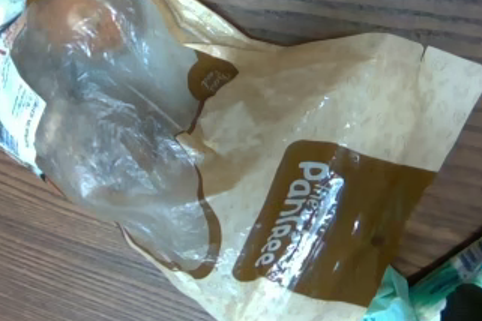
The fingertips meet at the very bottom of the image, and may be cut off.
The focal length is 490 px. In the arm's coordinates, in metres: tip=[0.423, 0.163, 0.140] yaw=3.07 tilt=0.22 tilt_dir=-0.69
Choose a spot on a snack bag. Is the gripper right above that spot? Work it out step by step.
Snack bag: pixel (254, 150)
Going straight down, the gripper lands at: (257, 153)
Offset right in the picture ≈ -0.001 m
Offset up in the picture ≈ 0.001 m
Picture right, in the arm's axes = (cos(yaw), sin(yaw)) = (cos(3.07), sin(3.07)) = (-0.997, 0.072)
Picture up, in the arm's axes = (-sin(yaw), cos(yaw)) = (-0.072, -0.997)
Move = offset right · picture right + offset up · picture up = -0.001 · (-0.997, 0.072) + 0.001 · (-0.072, -0.997) = (0.001, -0.001) m
Target = tip + move = (0.423, 0.163) + (0.001, -0.001) = (0.424, 0.162) m
Distance to move = √(0.001² + (-0.001)²) = 0.001 m
Lined up (within 0.02 m)? 0.001 < 0.02, so yes
